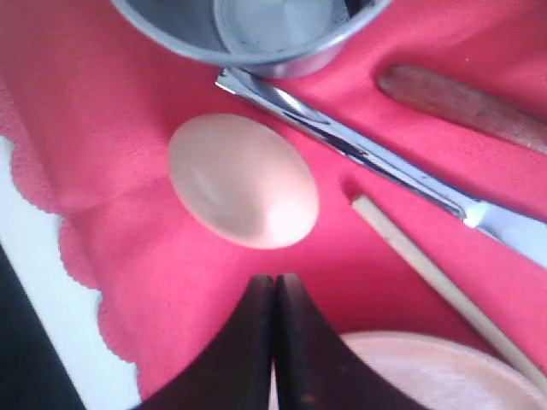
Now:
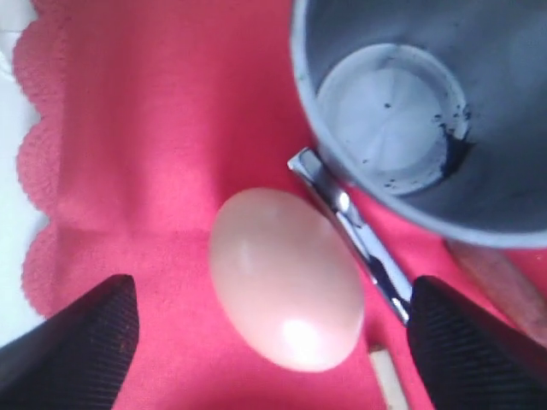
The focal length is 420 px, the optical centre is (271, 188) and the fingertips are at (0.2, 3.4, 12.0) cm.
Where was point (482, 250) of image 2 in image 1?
[408, 73]
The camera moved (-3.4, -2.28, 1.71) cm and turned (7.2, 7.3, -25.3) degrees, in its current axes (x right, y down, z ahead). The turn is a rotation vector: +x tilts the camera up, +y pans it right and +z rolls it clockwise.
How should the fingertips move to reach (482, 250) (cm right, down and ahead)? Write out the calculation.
In image 1: (408, 73)
Lens distortion: small
Corrected for the turn = (408, 73) rotated by (-7.2, -7.3, 25.3) degrees = (373, 184)
Disparity in x = 373 - 482 = -109 px
Pixels from centre = 373 - 271 = 102 px
Depth = (focal length * move right - pixels from centre * move ahead) / disparity = (420 * (-3.4) - 102 * 1.71) / (-109) = (-1428 - 174.42) / (-109) = -1602.42 / (-109) = 14.7 cm
Right of the camera = (x - centre x) * depth / focal length = (482 - 271) * 14.7 / 420 = 7.4 cm
Down from the camera = (y - centre y) * depth / focal length = (250 - 188) * 14.7 / 420 = 2.2 cm
From the fingertips = (right, down, depth) - fingertips = (7.4, 2.2, 14.7) - (0.2, 3.4, 12.0) = (7.2, -1.2, 2.7) cm
If I closed now, would that point be between the fingertips? no
